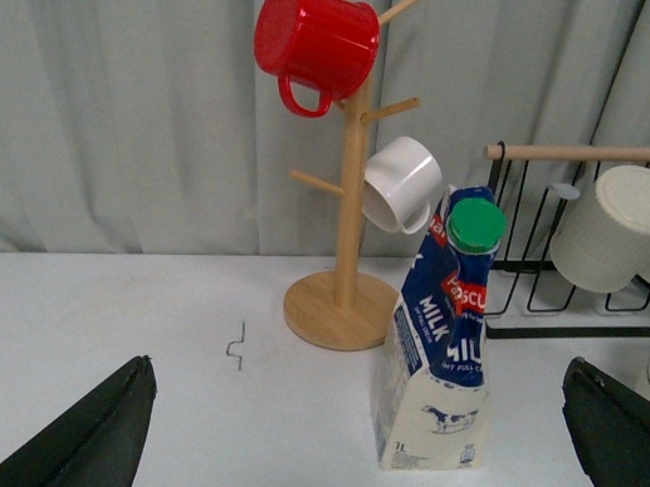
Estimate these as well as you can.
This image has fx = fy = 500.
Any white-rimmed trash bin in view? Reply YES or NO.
NO.
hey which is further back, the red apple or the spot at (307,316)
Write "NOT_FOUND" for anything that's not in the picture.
NOT_FOUND
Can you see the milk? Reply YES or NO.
YES.
